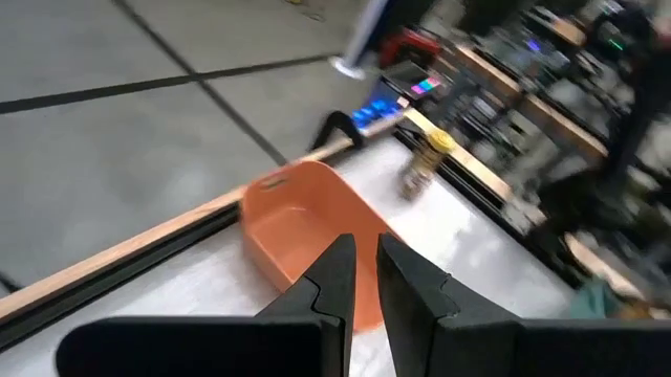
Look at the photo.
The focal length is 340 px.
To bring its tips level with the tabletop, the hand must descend 28.4 centimetres.
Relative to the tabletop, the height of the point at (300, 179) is 5.5 centimetres.
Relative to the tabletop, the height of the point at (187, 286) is 0.0 centimetres.
